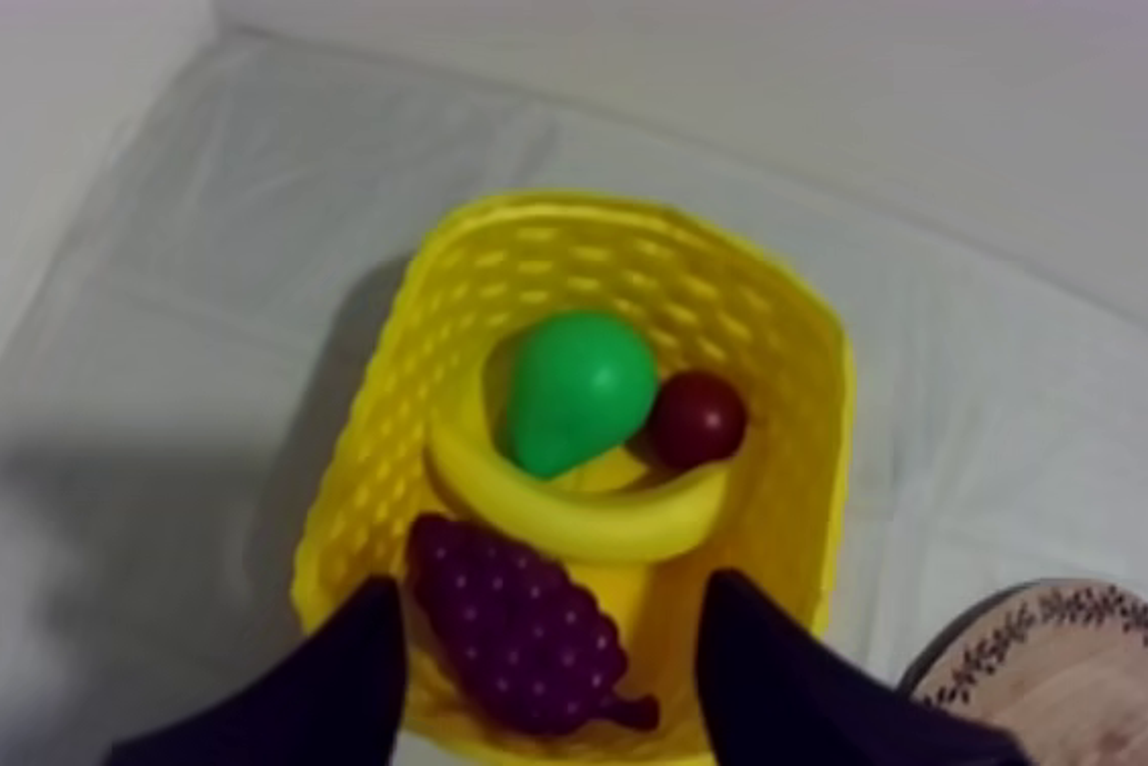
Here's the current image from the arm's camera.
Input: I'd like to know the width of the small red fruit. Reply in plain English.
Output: Width-wise, the small red fruit comes in at 5.3 centimetres.
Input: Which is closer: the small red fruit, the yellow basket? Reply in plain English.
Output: Weighing the small red fruit against the yellow basket for camera distance, the nearer is the yellow basket.
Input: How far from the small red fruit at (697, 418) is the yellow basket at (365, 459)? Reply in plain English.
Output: The estimated distance from the small red fruit to the yellow basket is 16.6 centimetres.
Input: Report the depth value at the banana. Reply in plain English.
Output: Seen from the camera, the banana lies at a depth of 36.5 centimetres.
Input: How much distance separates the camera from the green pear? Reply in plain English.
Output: The z-distance from the camera to the green pear is 36.6 centimetres.
